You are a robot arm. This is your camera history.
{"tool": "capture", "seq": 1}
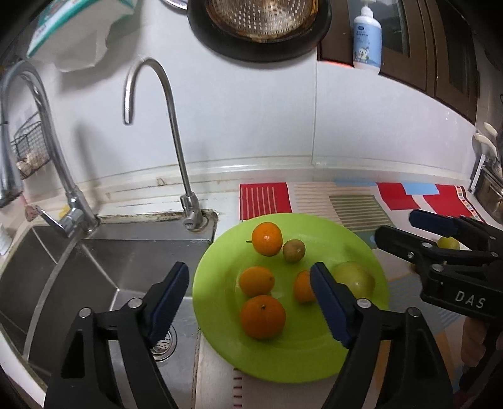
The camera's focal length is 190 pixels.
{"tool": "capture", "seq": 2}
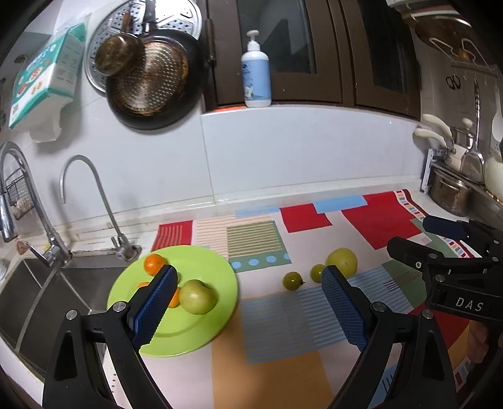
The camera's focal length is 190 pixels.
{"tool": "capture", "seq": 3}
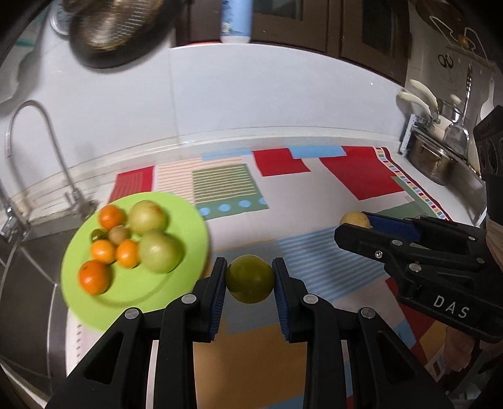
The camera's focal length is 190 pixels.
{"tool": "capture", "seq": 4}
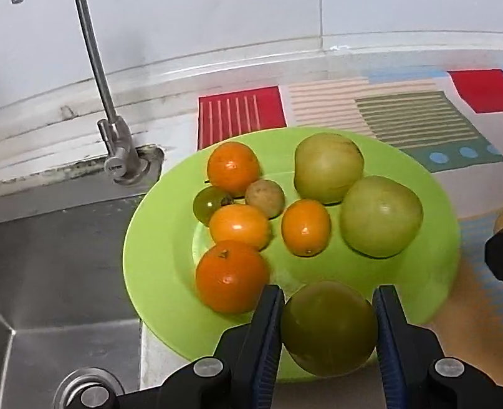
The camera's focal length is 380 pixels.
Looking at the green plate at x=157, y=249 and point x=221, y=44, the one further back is point x=221, y=44.
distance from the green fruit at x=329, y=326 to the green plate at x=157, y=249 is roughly 169 mm
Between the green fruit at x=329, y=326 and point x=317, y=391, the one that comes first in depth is the green fruit at x=329, y=326.
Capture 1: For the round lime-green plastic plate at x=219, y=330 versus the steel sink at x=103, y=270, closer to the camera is the round lime-green plastic plate.
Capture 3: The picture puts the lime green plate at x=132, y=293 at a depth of 174 mm.
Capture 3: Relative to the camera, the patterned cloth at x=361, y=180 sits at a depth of 363 mm.
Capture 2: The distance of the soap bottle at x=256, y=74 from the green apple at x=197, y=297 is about 417 mm.
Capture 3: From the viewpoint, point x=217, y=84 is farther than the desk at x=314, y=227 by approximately 41 mm.
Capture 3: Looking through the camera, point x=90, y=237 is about 198 mm away.
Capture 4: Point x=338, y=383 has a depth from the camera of 175 mm.
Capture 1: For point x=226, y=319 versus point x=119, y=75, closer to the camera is point x=226, y=319.
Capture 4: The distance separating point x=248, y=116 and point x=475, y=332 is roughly 287 mm.
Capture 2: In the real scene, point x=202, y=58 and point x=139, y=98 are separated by 146 mm, point to point.
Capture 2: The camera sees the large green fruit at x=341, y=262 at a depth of 256 mm.
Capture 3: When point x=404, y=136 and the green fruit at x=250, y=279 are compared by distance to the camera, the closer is the green fruit at x=250, y=279.
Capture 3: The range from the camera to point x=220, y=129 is 372 mm.
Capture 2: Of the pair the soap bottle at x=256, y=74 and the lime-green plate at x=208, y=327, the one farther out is the soap bottle.
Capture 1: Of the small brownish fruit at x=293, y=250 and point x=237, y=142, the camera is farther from point x=237, y=142.
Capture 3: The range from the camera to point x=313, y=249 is 234 mm.
